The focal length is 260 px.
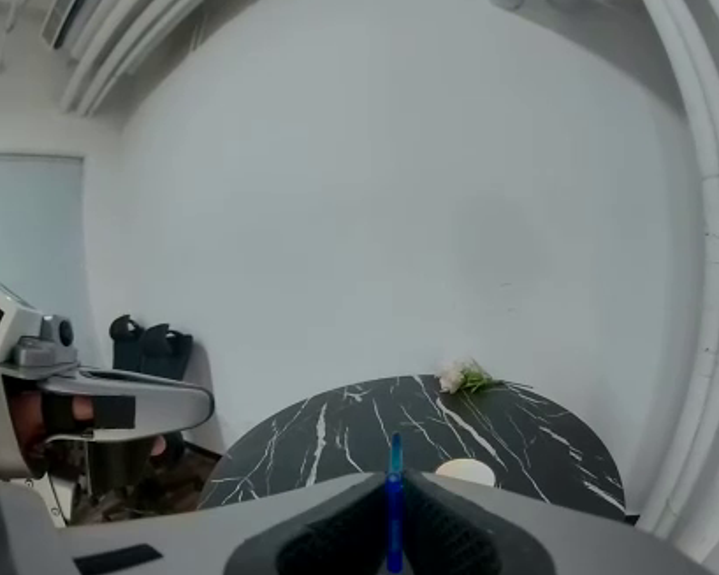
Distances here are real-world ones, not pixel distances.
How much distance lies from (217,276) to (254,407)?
0.680 metres

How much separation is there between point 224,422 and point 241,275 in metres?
0.915

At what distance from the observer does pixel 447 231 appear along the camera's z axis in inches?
32.23

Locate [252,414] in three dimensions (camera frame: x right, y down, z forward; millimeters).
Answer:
(-586, 647, 1272)

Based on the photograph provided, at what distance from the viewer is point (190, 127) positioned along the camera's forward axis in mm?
1300

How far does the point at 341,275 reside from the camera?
0.980m

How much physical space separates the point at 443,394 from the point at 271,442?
0.487m

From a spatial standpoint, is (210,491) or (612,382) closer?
(210,491)

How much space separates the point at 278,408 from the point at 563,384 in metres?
1.219

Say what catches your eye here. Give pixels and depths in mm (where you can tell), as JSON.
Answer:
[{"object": "cup", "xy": [463, 470], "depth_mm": 269}, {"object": "thin blue star stick", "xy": [392, 503]}]

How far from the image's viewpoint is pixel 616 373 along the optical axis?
1.952ft

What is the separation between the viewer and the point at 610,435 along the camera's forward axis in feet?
1.937

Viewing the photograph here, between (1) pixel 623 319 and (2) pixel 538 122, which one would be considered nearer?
(1) pixel 623 319

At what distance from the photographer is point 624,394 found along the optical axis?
1.892 ft

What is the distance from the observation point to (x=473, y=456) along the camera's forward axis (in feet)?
1.336

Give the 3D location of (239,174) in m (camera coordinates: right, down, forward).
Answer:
(-0.536, -0.513, 1.156)

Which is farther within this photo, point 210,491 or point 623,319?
point 623,319

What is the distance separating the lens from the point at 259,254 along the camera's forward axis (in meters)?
1.134
